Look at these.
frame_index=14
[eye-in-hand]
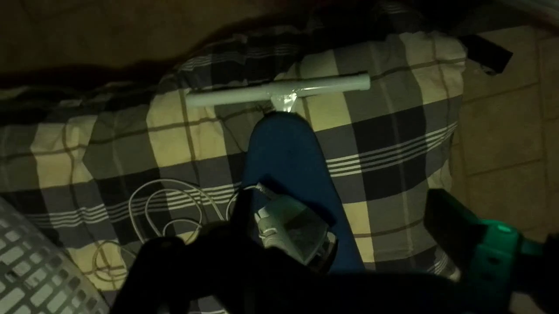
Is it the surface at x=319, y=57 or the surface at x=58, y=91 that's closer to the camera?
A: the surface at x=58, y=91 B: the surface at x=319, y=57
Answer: B
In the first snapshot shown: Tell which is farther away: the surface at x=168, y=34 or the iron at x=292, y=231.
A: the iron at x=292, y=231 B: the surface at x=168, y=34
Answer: B
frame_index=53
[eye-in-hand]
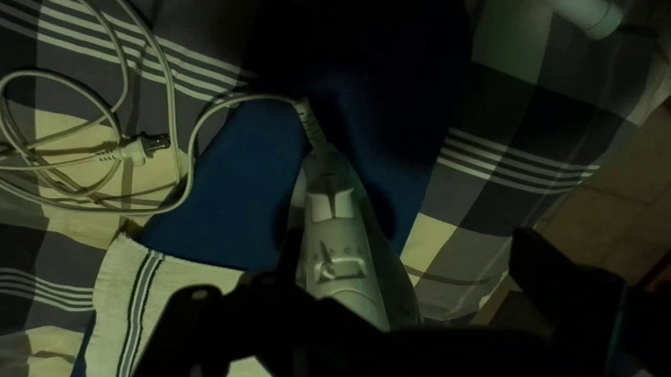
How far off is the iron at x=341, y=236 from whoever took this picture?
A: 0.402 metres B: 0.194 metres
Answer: B
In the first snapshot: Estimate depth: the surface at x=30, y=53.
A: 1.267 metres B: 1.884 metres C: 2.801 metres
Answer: A
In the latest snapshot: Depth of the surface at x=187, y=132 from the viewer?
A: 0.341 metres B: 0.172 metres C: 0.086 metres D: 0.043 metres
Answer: A
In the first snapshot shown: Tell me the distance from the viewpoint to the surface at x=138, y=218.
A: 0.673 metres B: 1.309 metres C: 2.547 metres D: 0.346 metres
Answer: A
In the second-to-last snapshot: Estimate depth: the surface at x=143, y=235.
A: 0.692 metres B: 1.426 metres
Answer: A
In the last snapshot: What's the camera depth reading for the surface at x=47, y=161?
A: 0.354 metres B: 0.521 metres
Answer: A
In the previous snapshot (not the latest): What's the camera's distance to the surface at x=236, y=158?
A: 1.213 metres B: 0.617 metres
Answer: B
